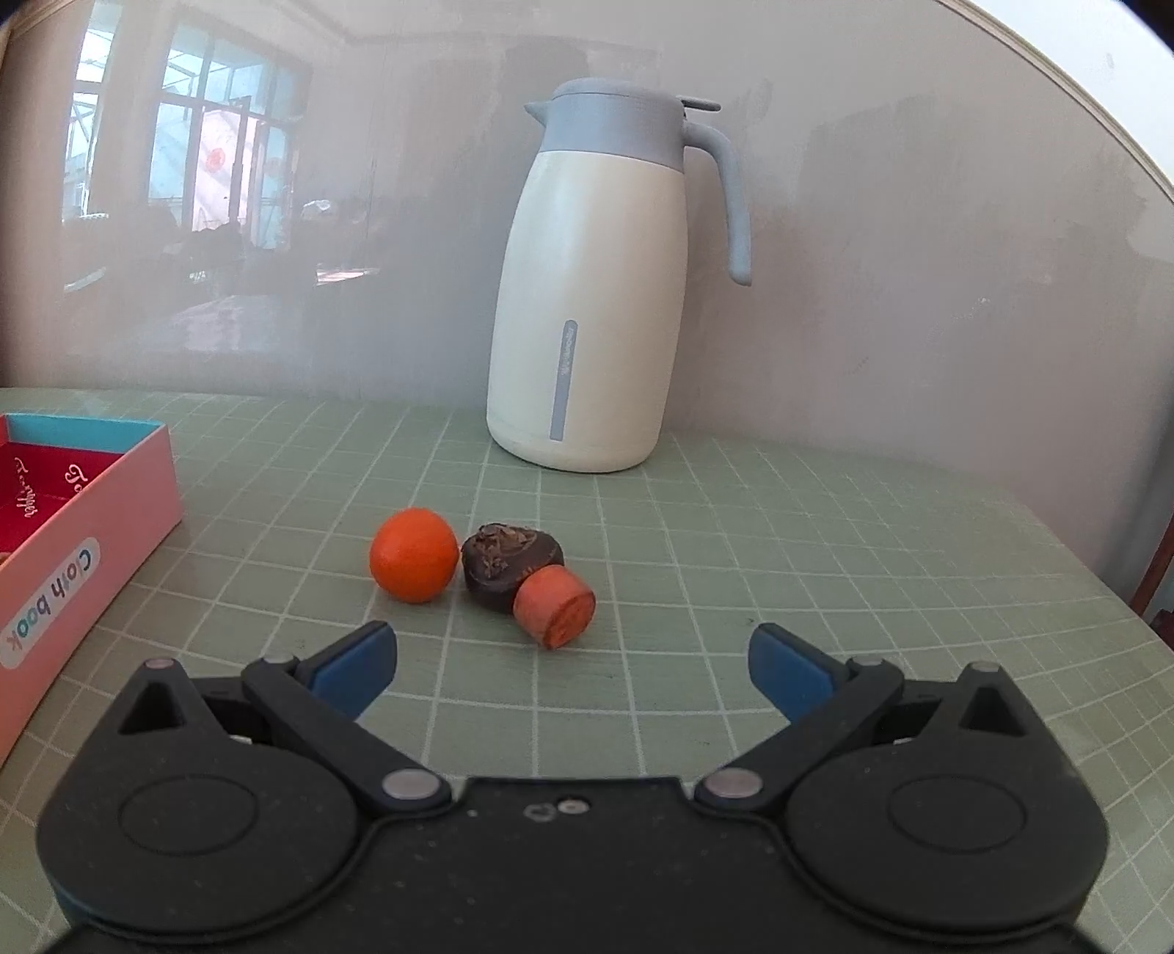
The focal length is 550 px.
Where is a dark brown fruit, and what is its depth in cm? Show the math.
Pixel: (499, 558)
Edge pixels: (470, 593), (538, 530)
Span in the image = sqrt((538 - 470)^2 + (593 - 530)^2) = 93 px
Real span: about 4.1 cm
Depth = focal length * real span / span in the image = 550 * 4.1 / 93 = 24.2 cm
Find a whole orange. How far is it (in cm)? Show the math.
Pixel: (413, 548)
Edge pixels: (387, 591), (442, 518)
Span in the image = sqrt((442 - 387)^2 + (591 - 518)^2) = 91 px
Real span: about 3.9 cm
Depth = focal length * real span / span in the image = 550 * 3.9 / 91 = 23.6 cm
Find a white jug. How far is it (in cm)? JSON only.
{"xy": [596, 253], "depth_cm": 30.8}
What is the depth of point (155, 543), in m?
0.224
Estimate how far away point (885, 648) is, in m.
0.239
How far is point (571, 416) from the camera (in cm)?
34.6
